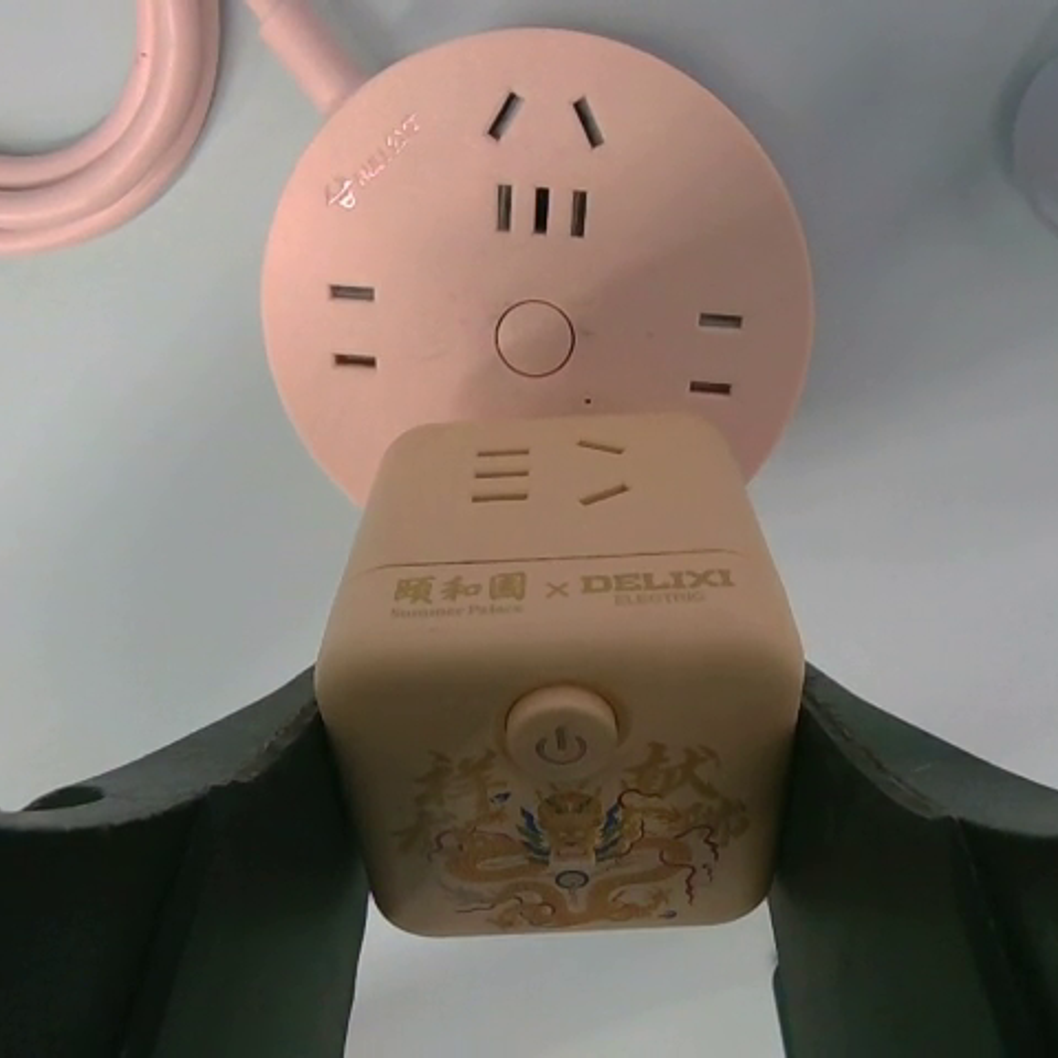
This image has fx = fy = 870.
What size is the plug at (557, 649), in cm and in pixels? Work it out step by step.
Actual size ~ 7.3 cm
Opposite edges: (546, 420), (572, 928)
Apparent size = sqrt((572 - 546)**2 + (928 - 420)**2) = 509 px
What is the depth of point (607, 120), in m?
0.136
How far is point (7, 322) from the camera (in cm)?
18.2
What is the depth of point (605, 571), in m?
0.103
